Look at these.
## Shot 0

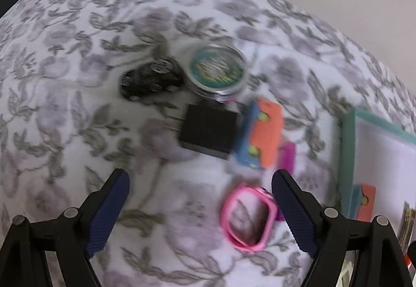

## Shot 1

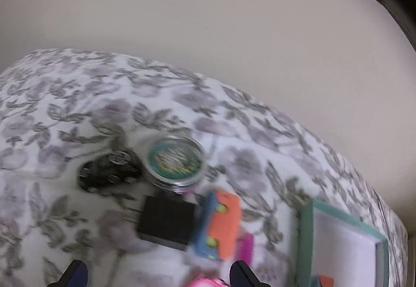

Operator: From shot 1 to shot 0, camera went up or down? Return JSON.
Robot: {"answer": "down"}
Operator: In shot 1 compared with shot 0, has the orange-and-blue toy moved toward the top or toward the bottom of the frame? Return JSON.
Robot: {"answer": "toward the bottom"}
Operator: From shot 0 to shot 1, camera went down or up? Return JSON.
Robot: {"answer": "up"}
